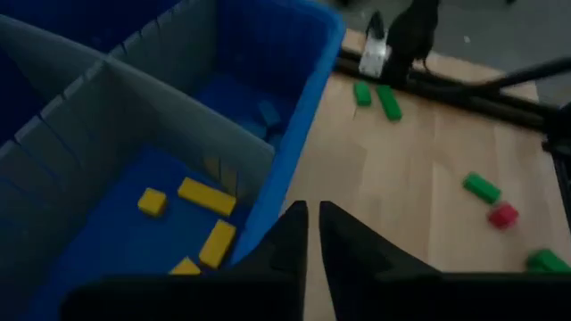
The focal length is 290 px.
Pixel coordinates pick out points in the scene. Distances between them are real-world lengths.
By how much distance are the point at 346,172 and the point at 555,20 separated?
3.23m

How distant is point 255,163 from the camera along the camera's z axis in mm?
353

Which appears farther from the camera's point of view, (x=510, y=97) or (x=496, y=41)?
(x=496, y=41)

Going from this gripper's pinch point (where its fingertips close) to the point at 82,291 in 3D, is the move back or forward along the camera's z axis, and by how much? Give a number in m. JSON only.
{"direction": "back", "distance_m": 0.074}

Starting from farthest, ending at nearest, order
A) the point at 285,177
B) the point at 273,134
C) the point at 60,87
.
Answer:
the point at 273,134, the point at 60,87, the point at 285,177

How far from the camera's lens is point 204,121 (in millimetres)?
345

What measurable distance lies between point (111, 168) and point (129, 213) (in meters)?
0.07

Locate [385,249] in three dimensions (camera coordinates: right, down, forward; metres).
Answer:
(0.023, 0.020, 0.068)

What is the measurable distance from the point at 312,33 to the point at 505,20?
2.88m

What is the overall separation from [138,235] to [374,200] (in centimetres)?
38.2

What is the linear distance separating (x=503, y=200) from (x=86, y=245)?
699 mm

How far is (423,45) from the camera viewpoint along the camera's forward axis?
567 mm

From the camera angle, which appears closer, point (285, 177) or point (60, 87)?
point (285, 177)

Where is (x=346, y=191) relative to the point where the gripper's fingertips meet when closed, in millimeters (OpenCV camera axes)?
(95, 31, 403)

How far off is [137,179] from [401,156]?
47.9 centimetres

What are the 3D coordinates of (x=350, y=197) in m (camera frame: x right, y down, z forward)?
(0.110, 0.060, 0.506)

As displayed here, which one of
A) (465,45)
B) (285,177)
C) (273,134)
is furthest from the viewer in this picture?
(465,45)

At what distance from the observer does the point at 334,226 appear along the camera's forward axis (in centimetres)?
8.2

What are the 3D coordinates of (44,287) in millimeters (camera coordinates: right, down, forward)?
(-311, 159, 365)

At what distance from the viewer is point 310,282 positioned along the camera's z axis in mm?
422

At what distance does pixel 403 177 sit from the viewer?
1.770 feet

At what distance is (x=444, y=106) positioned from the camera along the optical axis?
2.144 feet

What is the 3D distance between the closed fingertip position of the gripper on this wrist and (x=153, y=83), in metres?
0.30

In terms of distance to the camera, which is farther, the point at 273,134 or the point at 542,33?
the point at 542,33

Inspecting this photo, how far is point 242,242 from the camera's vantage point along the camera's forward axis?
0.25 metres

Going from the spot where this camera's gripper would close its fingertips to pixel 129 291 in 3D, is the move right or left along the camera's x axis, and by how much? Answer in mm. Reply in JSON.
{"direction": "left", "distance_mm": 29}

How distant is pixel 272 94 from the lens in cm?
59.7
